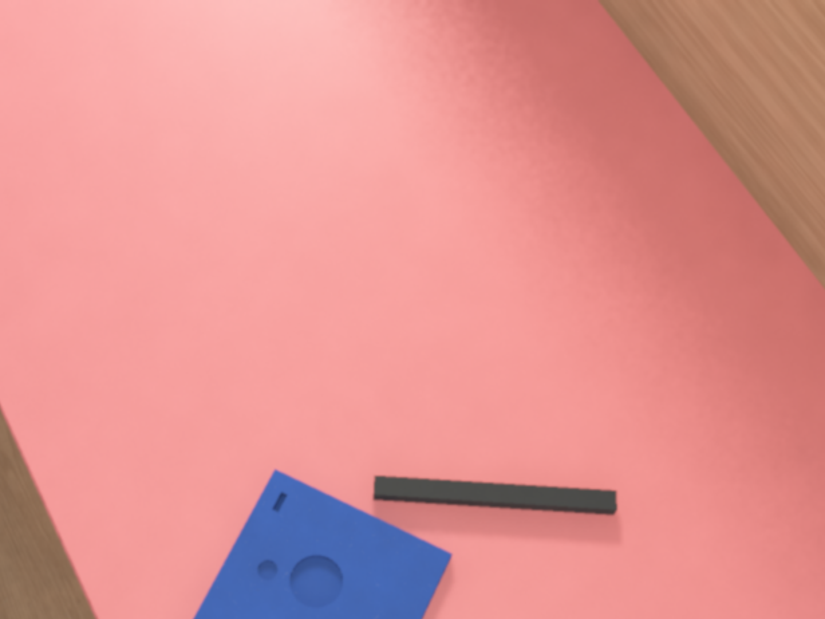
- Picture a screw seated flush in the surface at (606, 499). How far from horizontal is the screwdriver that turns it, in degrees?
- about 90°
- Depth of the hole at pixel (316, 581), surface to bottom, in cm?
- about 0.5 centimeters
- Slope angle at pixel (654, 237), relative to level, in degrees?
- about 0°
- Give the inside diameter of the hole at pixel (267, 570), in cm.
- about 1.5 centimeters
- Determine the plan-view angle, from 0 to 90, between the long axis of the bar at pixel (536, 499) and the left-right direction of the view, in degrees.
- about 2°
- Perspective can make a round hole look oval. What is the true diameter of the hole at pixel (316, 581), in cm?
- about 4.1 centimeters
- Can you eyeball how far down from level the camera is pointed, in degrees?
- about 64°
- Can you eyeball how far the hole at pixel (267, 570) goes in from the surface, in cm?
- about 0.4 centimeters
